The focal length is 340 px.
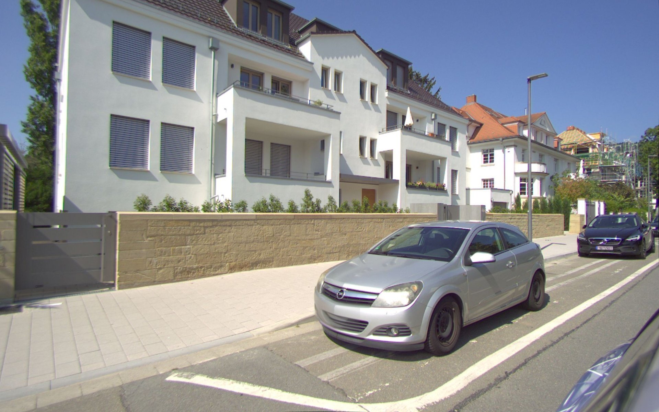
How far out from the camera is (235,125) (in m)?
12.1

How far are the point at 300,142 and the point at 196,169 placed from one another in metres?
5.33

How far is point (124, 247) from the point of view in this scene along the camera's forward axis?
6047 millimetres

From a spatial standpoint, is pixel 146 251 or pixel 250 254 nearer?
pixel 146 251

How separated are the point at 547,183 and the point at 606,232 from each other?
2579 centimetres

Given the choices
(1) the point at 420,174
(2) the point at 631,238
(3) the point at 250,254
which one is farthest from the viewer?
(1) the point at 420,174

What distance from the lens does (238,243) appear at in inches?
291

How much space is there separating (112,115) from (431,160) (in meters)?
17.8

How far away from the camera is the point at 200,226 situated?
6.91 metres

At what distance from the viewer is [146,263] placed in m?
6.24

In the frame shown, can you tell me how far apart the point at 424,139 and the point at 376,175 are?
3.48 meters

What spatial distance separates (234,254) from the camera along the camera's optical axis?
24.1ft

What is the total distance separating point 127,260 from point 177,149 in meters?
7.22

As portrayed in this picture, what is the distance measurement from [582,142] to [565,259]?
5248cm

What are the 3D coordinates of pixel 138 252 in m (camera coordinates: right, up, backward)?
(-3.38, -0.87, -6.17)

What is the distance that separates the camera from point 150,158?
461 inches

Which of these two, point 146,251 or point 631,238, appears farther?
point 631,238

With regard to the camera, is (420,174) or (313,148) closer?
(313,148)

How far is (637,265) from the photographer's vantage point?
31.7 feet

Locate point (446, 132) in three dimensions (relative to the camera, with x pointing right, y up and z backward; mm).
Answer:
(8431, 4676, -23647)

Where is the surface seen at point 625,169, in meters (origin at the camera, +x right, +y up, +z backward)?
(47.54, 4.93, -53.85)

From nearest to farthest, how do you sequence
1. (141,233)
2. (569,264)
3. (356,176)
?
(141,233), (569,264), (356,176)

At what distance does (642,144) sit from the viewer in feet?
210
